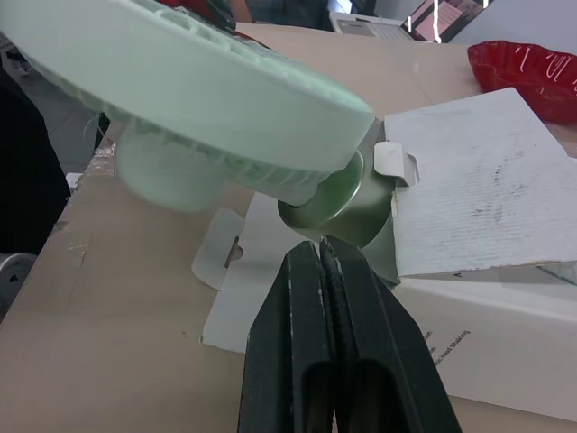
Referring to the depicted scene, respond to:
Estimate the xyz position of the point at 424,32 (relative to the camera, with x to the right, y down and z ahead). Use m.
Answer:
(0.363, -0.504, 0.969)

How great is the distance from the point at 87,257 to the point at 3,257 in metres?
0.11

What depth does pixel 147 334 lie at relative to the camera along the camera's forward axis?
0.743 ft

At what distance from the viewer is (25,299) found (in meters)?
0.23

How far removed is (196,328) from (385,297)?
0.627 ft

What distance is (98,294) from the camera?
243mm

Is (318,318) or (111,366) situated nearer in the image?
(318,318)

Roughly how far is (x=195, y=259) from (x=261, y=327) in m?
0.22

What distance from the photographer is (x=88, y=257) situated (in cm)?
26.3

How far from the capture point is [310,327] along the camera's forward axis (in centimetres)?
6.2

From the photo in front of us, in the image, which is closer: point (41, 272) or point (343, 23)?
point (41, 272)

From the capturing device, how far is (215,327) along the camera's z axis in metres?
0.23

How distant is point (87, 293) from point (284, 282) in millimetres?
223

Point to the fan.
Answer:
[261, 99]

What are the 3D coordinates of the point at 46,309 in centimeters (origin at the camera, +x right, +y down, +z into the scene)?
(-16.1, 6.1, 23.0)

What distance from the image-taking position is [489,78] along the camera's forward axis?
0.55 meters

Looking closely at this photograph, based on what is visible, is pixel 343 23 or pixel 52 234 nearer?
pixel 52 234

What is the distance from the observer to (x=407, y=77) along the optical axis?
613mm
